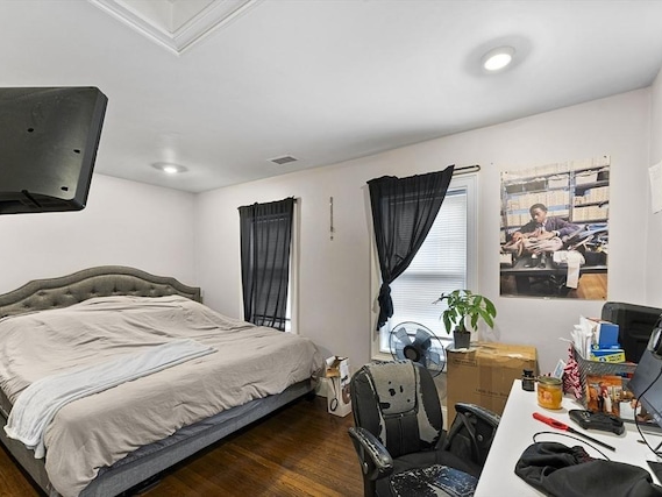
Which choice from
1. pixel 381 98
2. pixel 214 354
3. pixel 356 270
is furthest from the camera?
pixel 356 270

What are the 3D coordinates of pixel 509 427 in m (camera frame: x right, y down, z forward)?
(0.70, 0.71, 1.31)

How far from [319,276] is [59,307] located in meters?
2.62

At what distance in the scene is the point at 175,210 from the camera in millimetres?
4402

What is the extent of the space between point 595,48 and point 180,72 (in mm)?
2190

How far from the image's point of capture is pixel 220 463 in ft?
7.38

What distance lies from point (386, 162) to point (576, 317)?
1.92m

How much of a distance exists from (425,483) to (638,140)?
7.77 ft

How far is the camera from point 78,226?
11.2 ft

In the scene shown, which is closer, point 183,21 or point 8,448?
point 183,21

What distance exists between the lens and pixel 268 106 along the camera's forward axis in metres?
2.24

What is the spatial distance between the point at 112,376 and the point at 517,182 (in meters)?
3.09

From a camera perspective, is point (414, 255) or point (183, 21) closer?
point (183, 21)

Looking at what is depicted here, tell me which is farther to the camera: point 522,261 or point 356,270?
point 356,270

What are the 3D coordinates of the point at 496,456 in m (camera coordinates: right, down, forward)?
(0.56, 0.71, 1.13)

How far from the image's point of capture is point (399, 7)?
1402 millimetres

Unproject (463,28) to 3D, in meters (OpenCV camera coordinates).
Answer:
(0.61, -1.02, 1.53)

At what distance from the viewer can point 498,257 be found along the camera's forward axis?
2.54 m

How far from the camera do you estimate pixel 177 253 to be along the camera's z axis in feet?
14.5

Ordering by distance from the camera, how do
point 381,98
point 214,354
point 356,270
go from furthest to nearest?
1. point 356,270
2. point 214,354
3. point 381,98

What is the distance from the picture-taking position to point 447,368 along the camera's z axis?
2.37 m

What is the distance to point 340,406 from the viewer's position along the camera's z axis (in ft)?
9.78

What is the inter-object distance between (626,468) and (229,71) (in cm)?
231
